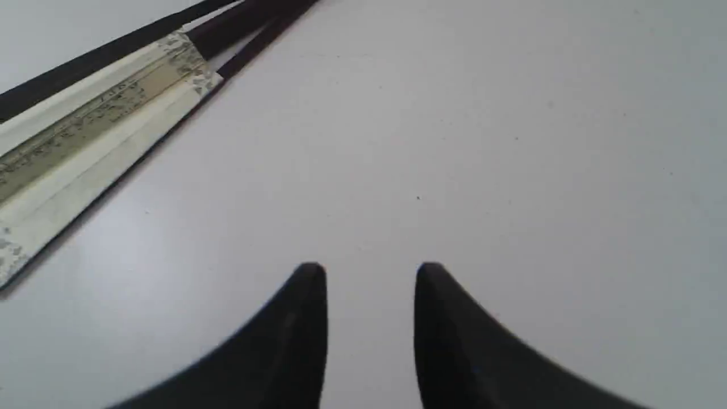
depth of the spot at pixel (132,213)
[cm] 33.9 centimeters.
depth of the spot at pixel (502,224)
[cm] 31.1 centimeters.
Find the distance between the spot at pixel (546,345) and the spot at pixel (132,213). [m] 0.265 meters.
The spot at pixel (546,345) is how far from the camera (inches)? 11.1 inches.
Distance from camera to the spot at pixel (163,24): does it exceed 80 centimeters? No.
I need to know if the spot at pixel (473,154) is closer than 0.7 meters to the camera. Yes.
